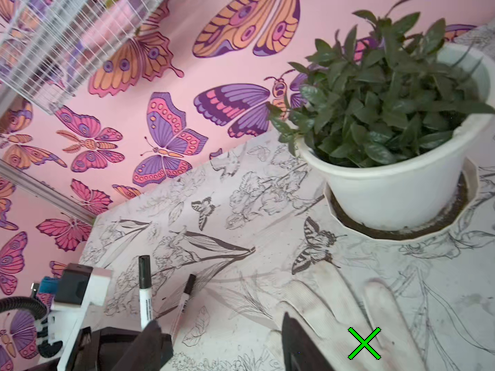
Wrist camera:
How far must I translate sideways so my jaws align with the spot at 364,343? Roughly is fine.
Right by 16 cm
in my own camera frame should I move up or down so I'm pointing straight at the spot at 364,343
Down
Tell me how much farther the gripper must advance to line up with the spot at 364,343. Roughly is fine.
Around 10 cm
